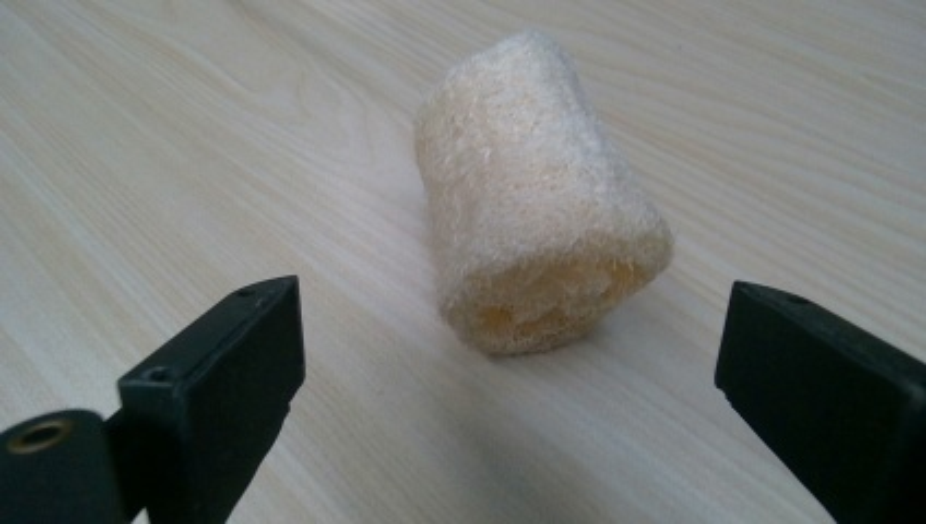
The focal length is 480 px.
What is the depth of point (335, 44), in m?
0.233
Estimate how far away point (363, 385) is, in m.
0.149
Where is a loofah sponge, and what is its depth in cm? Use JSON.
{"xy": [551, 232], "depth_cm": 10.8}
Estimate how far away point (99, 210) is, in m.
0.180
